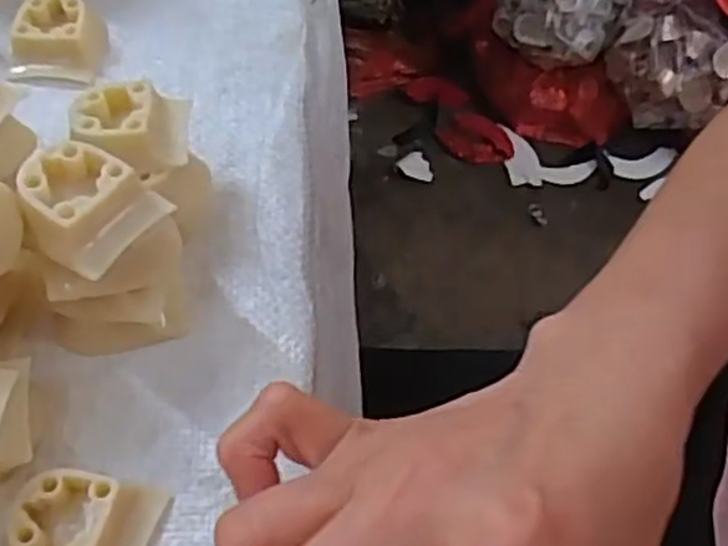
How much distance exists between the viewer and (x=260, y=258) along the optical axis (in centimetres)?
32.9

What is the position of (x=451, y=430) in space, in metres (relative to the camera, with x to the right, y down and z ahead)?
(0.022, 0.039, 0.207)

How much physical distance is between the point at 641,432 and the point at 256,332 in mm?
152

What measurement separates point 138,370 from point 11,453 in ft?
0.175

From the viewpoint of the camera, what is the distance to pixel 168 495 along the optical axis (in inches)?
10.93

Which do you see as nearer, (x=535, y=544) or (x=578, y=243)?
(x=535, y=544)

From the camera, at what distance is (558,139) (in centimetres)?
130.8

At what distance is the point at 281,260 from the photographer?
32.8 cm

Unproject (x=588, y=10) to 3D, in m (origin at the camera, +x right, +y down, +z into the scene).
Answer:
(0.318, -0.372, 1.195)

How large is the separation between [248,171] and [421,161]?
36.22 inches

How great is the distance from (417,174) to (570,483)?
3.559 ft

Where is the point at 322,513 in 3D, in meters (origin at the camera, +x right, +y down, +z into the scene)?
(-0.009, 0.056, 0.195)

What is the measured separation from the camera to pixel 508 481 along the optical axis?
0.186 meters

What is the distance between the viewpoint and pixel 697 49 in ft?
3.802

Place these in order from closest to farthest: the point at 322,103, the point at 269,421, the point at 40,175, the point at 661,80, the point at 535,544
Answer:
the point at 535,544, the point at 269,421, the point at 40,175, the point at 322,103, the point at 661,80

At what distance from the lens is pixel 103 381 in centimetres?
30.1

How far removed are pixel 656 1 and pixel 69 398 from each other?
44.58 inches

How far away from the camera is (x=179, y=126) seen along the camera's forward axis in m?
0.319

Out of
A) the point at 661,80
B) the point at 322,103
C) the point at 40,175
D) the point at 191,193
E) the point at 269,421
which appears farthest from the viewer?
the point at 661,80

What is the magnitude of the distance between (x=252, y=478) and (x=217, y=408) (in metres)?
0.084

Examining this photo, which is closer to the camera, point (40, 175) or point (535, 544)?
point (535, 544)

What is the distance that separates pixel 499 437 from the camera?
20.2cm

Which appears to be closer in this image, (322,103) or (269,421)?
(269,421)
